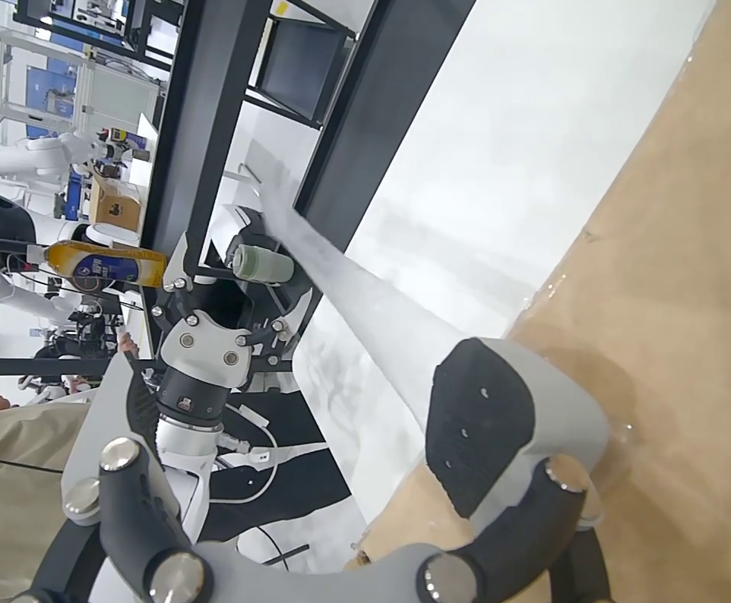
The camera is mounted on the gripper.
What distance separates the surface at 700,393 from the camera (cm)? About 8.7 centimetres from the camera.
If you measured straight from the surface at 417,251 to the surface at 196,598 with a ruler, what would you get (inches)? Somewhere around 13.2 inches.
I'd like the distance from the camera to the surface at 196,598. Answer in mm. It's roughly 51 millimetres from the lens.
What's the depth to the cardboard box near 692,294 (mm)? 89 millimetres or so.
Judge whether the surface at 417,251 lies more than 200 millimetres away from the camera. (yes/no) Yes.
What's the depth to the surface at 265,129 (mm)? I'd estimate 1888 millimetres.
